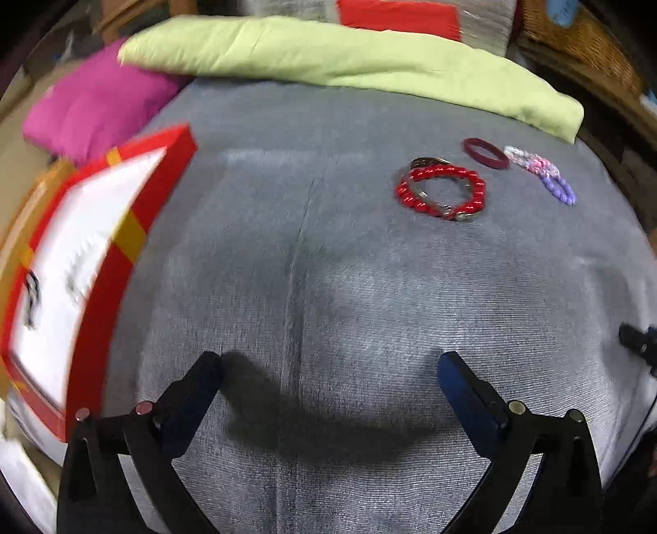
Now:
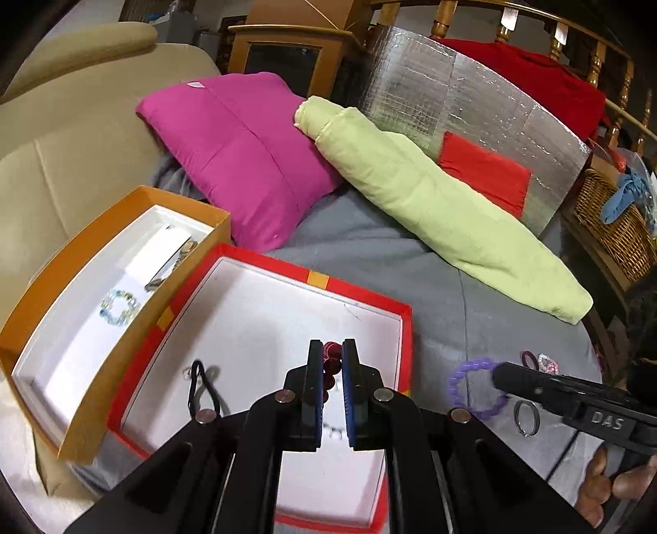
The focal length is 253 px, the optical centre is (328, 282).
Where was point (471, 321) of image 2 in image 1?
[339, 118]
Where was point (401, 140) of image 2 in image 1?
[268, 20]
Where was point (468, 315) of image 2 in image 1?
[334, 115]
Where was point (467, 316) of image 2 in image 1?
[332, 116]
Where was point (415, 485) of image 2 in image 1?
on the gripper
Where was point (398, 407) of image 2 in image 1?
on the gripper
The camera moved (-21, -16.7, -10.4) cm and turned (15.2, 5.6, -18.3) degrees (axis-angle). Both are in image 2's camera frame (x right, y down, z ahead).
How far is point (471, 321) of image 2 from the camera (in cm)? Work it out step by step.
Match in image 1: (339, 118)
Lens distortion: too large to triangulate
Estimated depth ~ 37.5 cm
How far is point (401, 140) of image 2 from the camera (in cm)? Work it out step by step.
Match in image 1: (268, 20)
Lens distortion: too large to triangulate
Estimated depth ~ 63.1 cm
